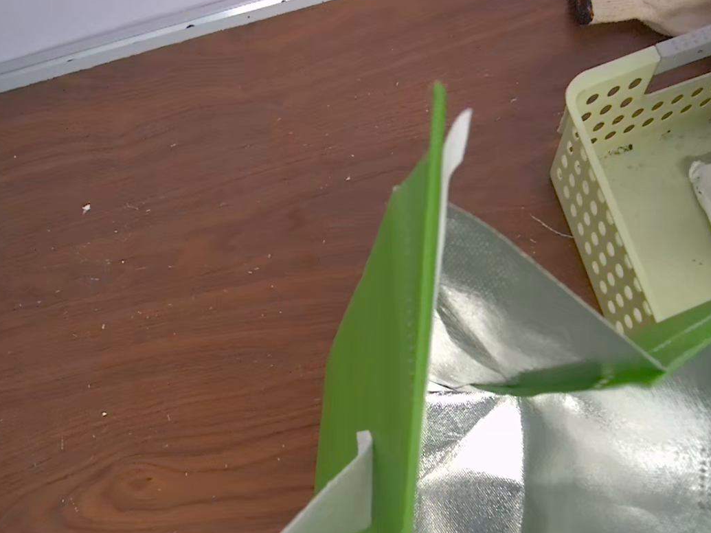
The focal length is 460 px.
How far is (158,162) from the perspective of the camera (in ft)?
1.477

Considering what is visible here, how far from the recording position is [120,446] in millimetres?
364

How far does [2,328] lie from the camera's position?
416mm

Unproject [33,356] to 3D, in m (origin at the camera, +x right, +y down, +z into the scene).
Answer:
(-0.276, 0.075, 0.402)

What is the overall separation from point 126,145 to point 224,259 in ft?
0.493

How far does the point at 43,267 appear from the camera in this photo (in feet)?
1.412

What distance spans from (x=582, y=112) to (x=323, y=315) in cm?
23.2

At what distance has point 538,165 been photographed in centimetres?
39.6

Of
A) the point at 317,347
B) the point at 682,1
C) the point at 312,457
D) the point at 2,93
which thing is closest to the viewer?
the point at 312,457

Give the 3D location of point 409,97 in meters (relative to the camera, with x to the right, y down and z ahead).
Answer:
(0.050, -0.136, 0.437)

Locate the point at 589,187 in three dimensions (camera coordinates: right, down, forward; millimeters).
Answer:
(161, -48, 323)

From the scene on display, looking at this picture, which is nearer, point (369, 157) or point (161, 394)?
point (161, 394)

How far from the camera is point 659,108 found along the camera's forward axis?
0.350 meters

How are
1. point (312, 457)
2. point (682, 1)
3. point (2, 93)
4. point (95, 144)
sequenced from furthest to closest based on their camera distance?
point (2, 93) > point (95, 144) > point (682, 1) > point (312, 457)

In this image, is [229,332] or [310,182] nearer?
[229,332]

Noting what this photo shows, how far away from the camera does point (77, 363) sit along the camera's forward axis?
394 millimetres

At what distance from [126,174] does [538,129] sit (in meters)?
0.369

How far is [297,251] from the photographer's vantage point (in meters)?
0.400

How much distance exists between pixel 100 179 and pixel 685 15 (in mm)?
522

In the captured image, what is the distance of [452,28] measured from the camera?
455 mm

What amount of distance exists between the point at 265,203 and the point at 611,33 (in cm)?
33.0
